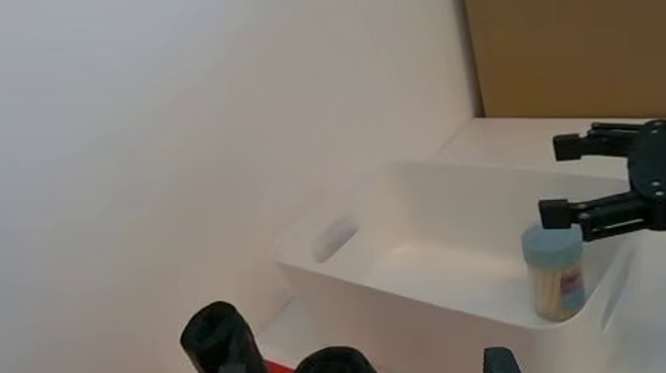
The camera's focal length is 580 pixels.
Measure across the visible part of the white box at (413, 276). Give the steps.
Real size ≈ 27.7 cm
Edge pixels: (279, 263), (619, 297)
Size in the image = √((619 − 279)² + (297 − 263)²) = 342 px
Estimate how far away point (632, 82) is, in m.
0.810
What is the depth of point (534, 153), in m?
0.820
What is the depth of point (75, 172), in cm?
46.3
